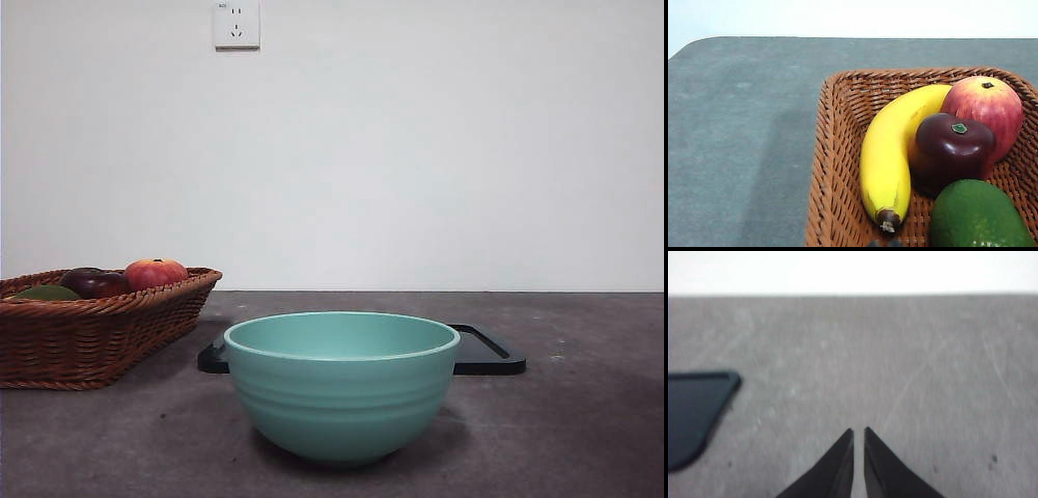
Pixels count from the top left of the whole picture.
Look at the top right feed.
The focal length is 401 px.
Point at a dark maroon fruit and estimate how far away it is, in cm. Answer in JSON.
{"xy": [954, 147], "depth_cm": 27.7}
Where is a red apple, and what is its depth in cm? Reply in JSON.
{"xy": [987, 106], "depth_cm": 31.7}
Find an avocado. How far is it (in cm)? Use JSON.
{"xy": [982, 242], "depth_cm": 21.4}
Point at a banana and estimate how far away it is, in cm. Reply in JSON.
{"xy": [891, 157], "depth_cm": 28.8}
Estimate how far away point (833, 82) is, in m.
0.374
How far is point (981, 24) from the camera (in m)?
0.700
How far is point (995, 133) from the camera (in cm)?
31.7
